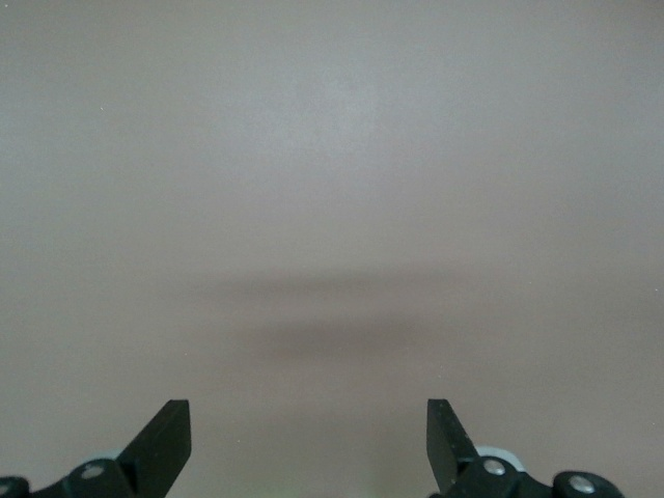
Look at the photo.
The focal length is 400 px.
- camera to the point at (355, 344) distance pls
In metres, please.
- That's 0.607 metres.
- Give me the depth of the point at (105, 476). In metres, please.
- Roughly 0.102 metres.
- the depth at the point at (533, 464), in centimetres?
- The point at (533, 464) sits about 64.3 centimetres away.
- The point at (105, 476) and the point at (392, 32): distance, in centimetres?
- Just about 56.9 centimetres.
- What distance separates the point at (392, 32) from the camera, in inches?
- Its depth is about 20.9 inches.
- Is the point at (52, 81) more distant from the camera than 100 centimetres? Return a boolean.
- False
